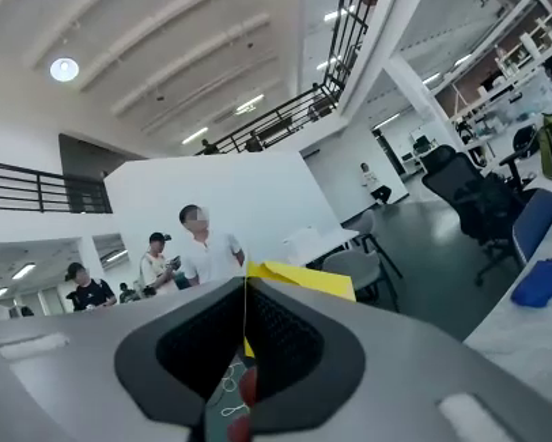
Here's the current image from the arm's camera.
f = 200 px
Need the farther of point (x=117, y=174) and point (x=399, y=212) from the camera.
point (x=399, y=212)

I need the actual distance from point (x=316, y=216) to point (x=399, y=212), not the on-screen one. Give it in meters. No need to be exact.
2.2

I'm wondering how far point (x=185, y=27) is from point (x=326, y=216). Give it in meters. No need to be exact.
5.2

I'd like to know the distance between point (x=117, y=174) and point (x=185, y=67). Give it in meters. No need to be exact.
3.4

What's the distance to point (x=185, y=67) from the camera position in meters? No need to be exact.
4.2

